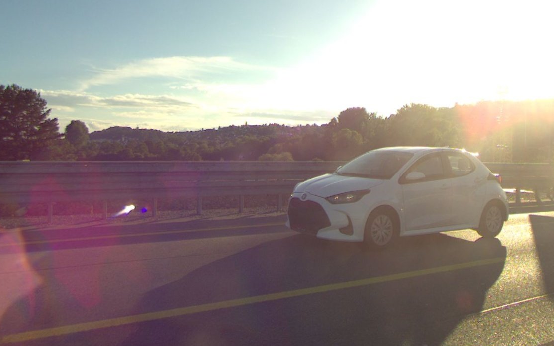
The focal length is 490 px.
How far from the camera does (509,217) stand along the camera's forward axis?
8.83 m

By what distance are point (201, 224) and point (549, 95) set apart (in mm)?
14306

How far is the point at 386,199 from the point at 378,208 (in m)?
0.18

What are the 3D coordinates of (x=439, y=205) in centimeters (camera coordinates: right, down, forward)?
(256, 48, 782)

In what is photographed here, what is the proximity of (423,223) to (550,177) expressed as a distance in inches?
466

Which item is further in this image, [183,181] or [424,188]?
[183,181]

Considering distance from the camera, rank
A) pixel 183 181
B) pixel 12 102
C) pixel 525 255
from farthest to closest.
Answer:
1. pixel 12 102
2. pixel 183 181
3. pixel 525 255

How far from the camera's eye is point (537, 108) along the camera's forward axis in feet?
57.3

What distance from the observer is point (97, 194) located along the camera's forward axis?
9404 mm

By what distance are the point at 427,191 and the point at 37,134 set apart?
79.7 m

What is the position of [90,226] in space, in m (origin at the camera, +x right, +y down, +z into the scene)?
(-3.14, 0.87, 8.21)

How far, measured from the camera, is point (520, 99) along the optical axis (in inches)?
701

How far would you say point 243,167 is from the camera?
10984mm

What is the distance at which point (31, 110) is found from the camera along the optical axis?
74.7 meters

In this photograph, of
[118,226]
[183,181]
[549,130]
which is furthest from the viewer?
[549,130]

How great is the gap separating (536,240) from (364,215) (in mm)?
2893

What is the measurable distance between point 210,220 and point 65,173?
2.88 metres

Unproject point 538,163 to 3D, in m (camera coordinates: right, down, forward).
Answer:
(8.73, -0.32, 16.63)

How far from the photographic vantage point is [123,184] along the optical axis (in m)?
9.63

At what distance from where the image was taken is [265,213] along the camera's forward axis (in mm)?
10210

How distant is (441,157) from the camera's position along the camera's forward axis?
8094mm

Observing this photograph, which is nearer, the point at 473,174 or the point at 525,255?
the point at 525,255

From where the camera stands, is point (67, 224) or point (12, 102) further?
point (12, 102)
